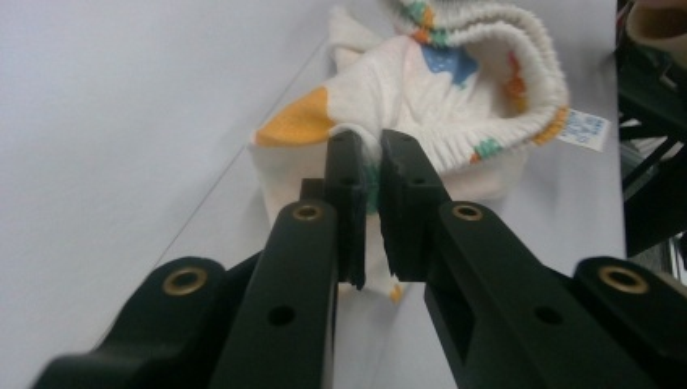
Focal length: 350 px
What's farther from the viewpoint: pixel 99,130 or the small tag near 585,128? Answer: Between the small tag near 585,128 and pixel 99,130, the one that lies farther from the camera is the small tag near 585,128.
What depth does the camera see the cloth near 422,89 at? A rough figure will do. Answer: The camera is separated from the cloth near 422,89 by 0.13 metres.
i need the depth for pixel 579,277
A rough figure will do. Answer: Pixel 579,277 lies at roughly 0.06 metres from the camera.
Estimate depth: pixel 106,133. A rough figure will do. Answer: Looking through the camera, pixel 106,133 is about 0.15 metres away.
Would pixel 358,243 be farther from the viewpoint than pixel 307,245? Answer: Yes
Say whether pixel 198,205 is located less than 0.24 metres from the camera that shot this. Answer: Yes
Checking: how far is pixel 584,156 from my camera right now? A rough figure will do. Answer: Pixel 584,156 is at a depth of 0.22 metres.
